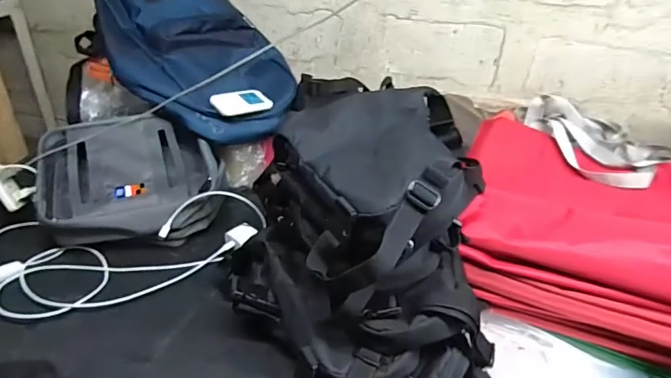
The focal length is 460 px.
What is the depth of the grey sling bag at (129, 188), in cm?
81.6
